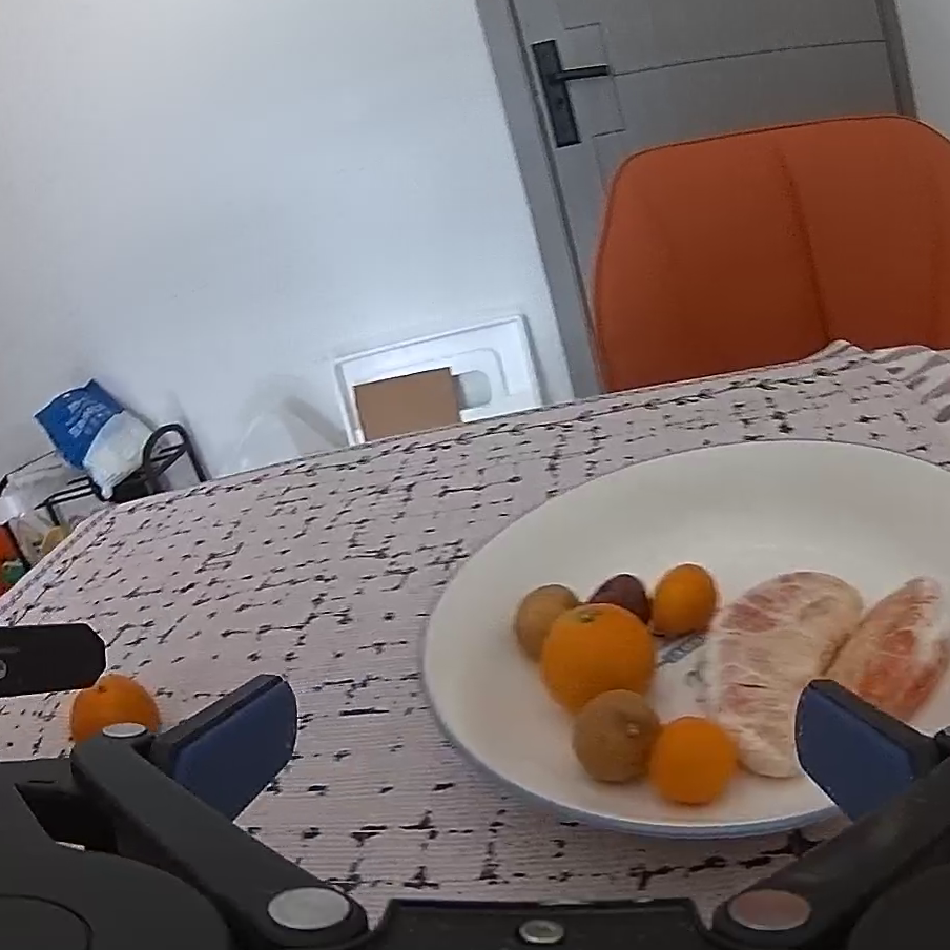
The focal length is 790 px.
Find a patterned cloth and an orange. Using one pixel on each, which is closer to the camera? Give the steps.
Patterned cloth: at (311, 572), depth ≈ 40.4 cm
Orange: at (598, 647), depth ≈ 24.0 cm
Compare the depths: 24.0 < 40.4
Closer: orange
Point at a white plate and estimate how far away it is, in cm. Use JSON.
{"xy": [866, 515], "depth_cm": 28.7}
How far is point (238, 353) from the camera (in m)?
1.802
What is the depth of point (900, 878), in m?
0.060
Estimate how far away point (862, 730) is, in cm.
9.7
